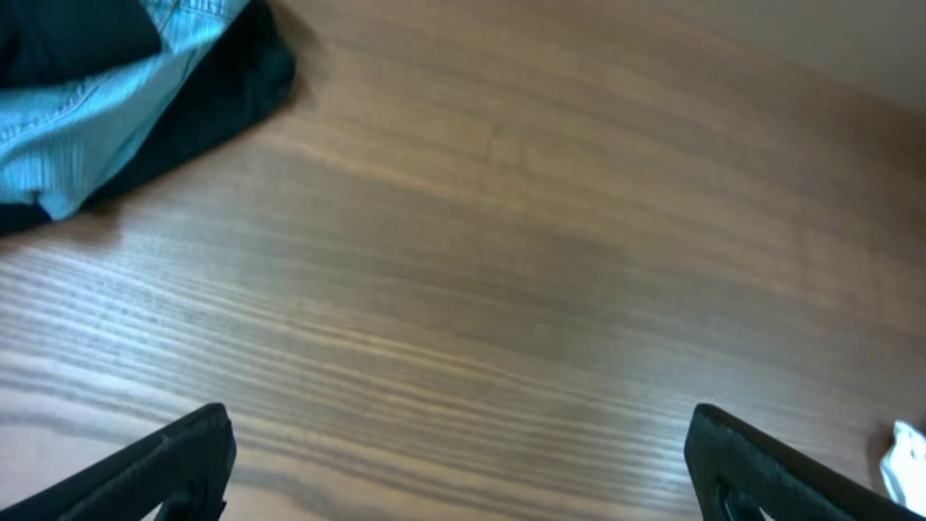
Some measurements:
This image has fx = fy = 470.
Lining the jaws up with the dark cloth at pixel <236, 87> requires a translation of 178mm to the left and 34mm up.
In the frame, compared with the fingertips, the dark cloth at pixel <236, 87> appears higher.
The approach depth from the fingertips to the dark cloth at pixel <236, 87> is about 317mm.
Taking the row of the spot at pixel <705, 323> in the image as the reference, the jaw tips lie below it.
